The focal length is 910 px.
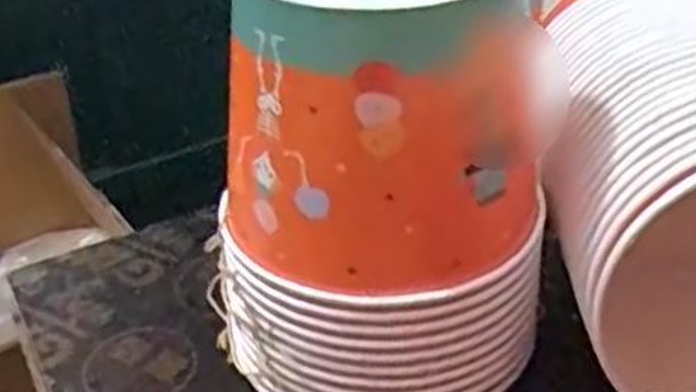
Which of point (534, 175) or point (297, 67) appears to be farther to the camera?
point (534, 175)

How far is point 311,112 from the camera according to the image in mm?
379

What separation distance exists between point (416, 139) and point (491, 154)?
37mm

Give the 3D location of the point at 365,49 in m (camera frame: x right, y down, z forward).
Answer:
(0.007, -0.060, 0.366)

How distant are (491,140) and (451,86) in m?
0.034

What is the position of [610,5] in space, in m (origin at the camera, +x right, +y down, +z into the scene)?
(0.152, -0.111, 0.533)

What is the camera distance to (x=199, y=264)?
575 mm

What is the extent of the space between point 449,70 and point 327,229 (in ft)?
0.301

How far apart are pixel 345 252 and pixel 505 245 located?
0.078 meters

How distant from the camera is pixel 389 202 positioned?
1.302ft

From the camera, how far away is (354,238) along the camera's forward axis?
0.407 m

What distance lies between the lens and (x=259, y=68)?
0.393 meters

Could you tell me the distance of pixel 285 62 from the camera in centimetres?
38.1

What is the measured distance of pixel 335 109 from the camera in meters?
0.378

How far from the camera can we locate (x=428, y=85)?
37.4cm

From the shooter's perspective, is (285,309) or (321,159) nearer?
(321,159)

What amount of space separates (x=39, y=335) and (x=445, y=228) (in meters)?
0.267

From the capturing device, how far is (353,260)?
41.1cm

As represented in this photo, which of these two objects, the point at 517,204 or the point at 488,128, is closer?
the point at 488,128

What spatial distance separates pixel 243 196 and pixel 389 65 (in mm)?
111

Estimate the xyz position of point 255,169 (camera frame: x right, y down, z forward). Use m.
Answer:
(-0.043, -0.012, 0.417)
